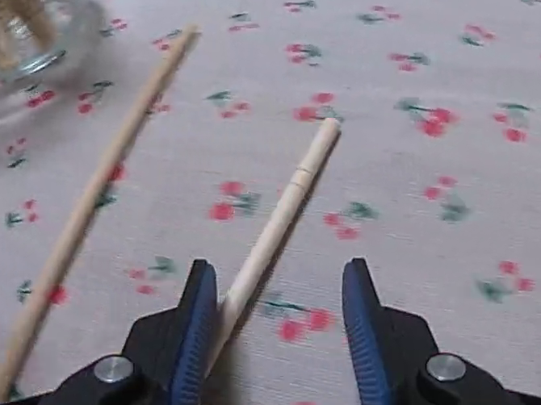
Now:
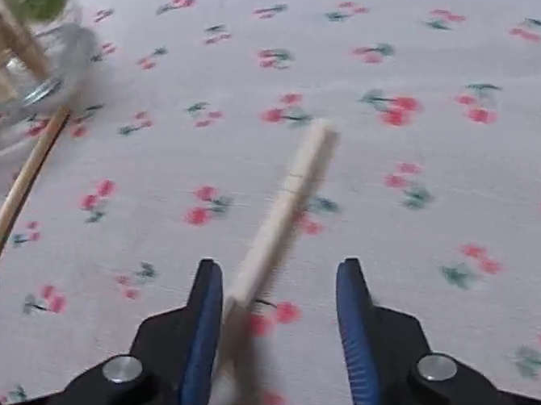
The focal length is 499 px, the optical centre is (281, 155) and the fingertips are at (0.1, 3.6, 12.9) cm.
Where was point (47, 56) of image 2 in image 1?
[53, 25]
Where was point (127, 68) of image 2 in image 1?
[140, 47]
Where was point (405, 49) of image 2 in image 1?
[440, 61]
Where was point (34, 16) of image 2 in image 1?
out of view
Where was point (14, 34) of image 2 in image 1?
out of view
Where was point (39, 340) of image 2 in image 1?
[37, 333]
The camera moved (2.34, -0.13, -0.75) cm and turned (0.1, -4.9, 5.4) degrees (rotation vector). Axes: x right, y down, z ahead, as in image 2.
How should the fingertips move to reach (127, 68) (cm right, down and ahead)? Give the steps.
Match in image 1: (140, 47)
Lens distortion: small
With the camera's turn undone = (140, 47) rotated by (-0.1, 4.9, -5.4) degrees = (176, 62)
Disparity in x = 176 - 127 = 49 px
Pixels from centre = 176 - 281 = -105 px
Depth = (focal length * move right - pixels from centre * move ahead) / disparity = (499 * 2.34 - (-105) * (-0.75)) / 49 = (1167.66 - 78.75) / 49 = 1088.91 / 49 = 22.2 cm
Right of the camera ≈ -7.2 cm
Down from the camera ≈ -4.0 cm
Offset = (right, down, depth) - fingertips = (-7.2, -4.0, 22.2) - (0.1, 3.6, 12.9) = (-7.3, -7.6, 9.3) cm
Between the fingers? no
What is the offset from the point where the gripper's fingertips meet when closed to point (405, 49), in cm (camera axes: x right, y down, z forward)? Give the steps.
Match in image 1: (440, 61)
Lens distortion: small
With the camera's turn undone = (440, 61) rotated by (-0.1, 4.9, -5.4) degrees = (478, 42)
Disparity in x = 478 - 405 = 73 px
Pixels from centre = 478 - 281 = 197 px
Depth = (focal length * move right - pixels from centre * move ahead) / disparity = (499 * 2.34 - 197 * (-0.75)) / 73 = (1167.66 - (-147.75)) / 73 = 1315.41 / 73 = 18.0 cm
Right of the camera ≈ 4.7 cm
Down from the camera ≈ -4.0 cm
Offset = (right, down, depth) - fingertips = (4.7, -4.0, 18.0) - (0.1, 3.6, 12.9) = (4.6, -7.6, 5.1) cm
Between the fingers? no
